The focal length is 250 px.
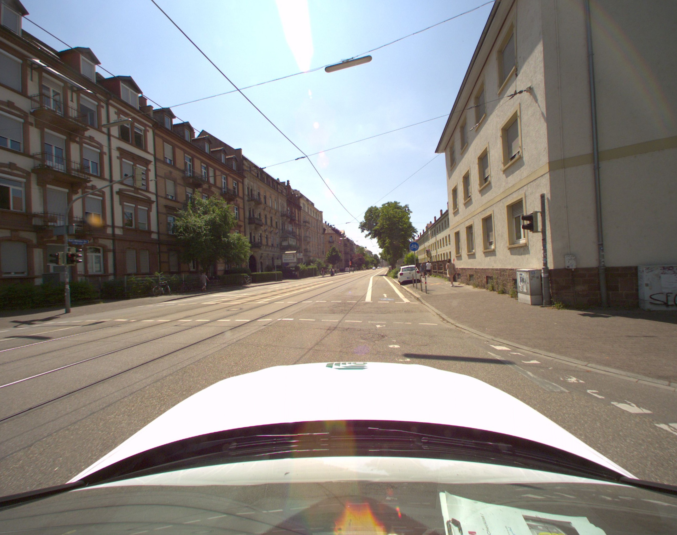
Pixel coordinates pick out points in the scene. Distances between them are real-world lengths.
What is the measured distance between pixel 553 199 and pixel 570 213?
0.57 meters

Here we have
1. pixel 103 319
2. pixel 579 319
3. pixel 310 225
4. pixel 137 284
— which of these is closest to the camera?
pixel 579 319

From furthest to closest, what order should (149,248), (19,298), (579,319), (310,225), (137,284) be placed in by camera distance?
(310,225)
(149,248)
(137,284)
(19,298)
(579,319)

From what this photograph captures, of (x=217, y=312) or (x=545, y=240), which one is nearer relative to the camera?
(x=545, y=240)

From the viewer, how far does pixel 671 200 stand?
615cm

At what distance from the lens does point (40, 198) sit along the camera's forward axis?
15957 millimetres

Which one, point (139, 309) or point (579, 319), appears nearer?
point (579, 319)

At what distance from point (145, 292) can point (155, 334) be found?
1413 cm

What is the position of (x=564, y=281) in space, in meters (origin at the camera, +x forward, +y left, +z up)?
(7.12, -6.22, -0.44)

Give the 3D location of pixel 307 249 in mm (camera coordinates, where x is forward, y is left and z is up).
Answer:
(67058, 9585, 4237)

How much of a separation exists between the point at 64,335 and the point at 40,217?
48.3ft

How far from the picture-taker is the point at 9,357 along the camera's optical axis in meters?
5.53

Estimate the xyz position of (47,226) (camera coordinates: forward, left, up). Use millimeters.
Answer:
(16207, 18929, 2526)

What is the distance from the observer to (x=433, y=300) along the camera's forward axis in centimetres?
1092

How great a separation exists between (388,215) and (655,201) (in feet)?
99.5

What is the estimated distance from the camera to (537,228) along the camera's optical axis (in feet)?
24.6

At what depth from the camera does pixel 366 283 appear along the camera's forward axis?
22152 mm

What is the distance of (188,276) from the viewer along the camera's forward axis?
23.3 meters

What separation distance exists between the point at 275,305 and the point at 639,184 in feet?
40.6

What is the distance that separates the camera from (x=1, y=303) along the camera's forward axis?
1292 cm

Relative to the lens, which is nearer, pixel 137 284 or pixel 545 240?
pixel 545 240

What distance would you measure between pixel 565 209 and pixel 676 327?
11.7 feet

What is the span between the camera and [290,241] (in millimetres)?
50776
